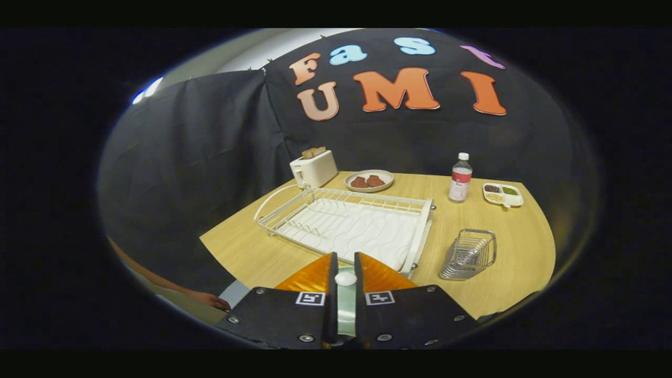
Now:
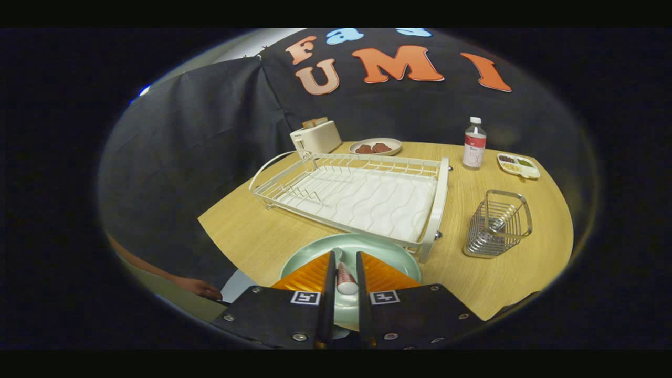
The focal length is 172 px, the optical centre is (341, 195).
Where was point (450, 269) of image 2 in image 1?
hidden
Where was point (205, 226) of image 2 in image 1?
[208, 246]
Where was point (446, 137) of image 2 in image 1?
[436, 169]
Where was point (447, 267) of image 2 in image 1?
hidden
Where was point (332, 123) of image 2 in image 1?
[329, 153]
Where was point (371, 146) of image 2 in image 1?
[366, 178]
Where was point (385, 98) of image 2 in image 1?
[382, 127]
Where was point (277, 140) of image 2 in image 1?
[276, 164]
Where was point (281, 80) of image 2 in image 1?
[283, 100]
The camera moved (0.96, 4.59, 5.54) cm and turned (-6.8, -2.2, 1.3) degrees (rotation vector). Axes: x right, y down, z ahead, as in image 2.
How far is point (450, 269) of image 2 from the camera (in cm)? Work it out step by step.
Same point in image 1: hidden, so can't triangulate
Estimated depth ≈ 20.2 cm
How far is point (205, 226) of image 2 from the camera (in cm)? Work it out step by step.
Same point in image 1: (208, 246)
Lens distortion: too large to triangulate
Estimated depth ≈ 50.7 cm
